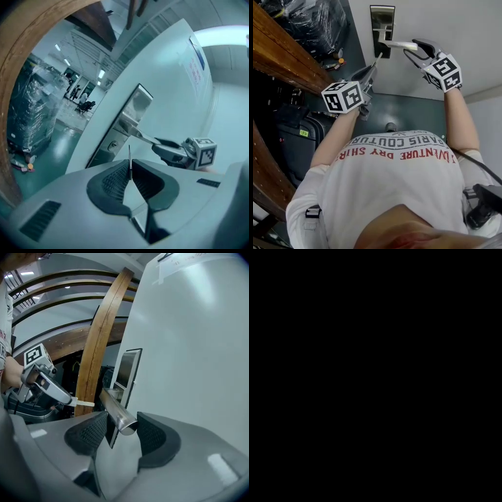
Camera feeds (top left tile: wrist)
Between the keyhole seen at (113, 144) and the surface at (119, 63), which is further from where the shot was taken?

The surface at (119, 63)

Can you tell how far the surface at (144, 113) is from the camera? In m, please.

~0.228 m

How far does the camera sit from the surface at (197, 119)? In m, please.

~0.427 m

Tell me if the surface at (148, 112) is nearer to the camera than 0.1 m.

No

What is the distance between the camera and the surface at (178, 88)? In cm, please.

~26.7 cm

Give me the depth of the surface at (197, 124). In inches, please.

~17.4 in

